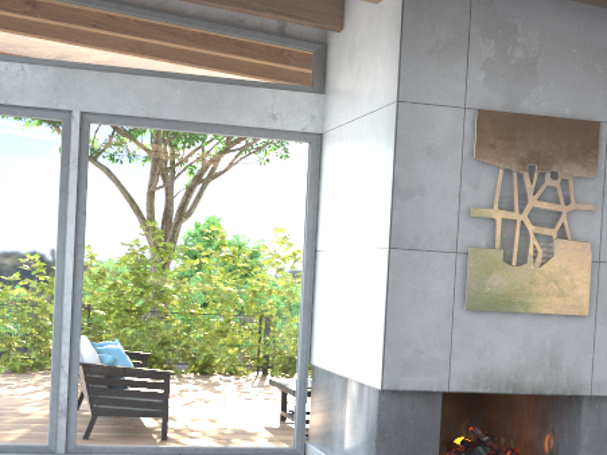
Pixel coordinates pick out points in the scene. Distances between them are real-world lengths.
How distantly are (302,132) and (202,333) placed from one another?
1.84 m

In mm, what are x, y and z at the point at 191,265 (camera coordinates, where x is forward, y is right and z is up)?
(9774, -899, -316)

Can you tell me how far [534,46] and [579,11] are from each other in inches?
16.4

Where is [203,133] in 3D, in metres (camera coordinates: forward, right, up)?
(9.82, -0.79, 0.75)

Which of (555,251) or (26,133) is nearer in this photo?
(555,251)

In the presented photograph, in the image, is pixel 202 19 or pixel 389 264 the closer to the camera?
pixel 389 264

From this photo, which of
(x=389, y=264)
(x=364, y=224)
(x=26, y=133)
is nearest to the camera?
(x=389, y=264)

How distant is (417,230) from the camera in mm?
7943

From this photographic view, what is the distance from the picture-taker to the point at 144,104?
9.67 meters

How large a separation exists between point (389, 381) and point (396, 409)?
0.85ft

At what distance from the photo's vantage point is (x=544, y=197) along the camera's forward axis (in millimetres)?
8113

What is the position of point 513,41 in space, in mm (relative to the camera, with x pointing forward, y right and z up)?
(8125, 1424, 1258)

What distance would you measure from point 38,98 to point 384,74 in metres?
2.86

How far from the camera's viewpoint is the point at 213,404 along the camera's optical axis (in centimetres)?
977

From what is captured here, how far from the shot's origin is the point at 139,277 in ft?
31.7

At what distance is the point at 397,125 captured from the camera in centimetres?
793

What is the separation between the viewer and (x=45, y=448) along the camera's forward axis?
9435mm

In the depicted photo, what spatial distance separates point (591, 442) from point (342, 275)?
2.23 m

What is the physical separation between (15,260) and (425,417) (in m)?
3.53

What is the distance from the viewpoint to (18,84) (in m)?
9.47

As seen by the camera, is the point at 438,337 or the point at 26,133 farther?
the point at 26,133

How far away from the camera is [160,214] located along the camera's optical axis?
9730mm

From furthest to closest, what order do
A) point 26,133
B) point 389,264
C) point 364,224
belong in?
1. point 26,133
2. point 364,224
3. point 389,264
